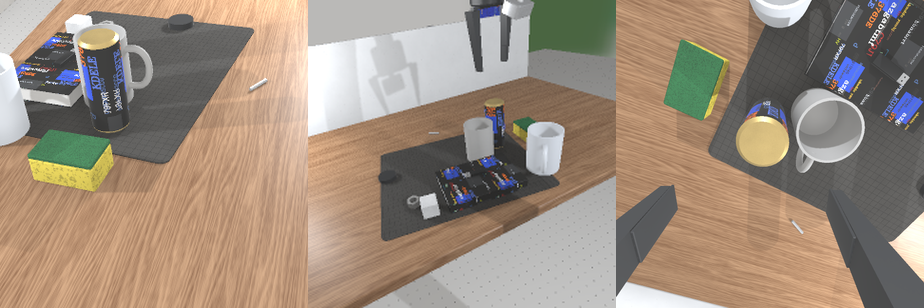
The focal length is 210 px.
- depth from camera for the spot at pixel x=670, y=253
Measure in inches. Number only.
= 17.9
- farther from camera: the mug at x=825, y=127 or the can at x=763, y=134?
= mug
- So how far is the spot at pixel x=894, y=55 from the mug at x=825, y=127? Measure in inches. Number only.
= 5.0
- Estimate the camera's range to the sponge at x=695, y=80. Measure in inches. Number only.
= 10.9
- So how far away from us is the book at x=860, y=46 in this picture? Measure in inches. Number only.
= 10.6
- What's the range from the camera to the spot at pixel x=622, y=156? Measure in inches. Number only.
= 14.5
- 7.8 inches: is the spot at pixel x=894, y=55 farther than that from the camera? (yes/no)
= Yes
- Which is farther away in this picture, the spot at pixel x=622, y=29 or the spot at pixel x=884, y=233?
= spot at pixel x=884, y=233
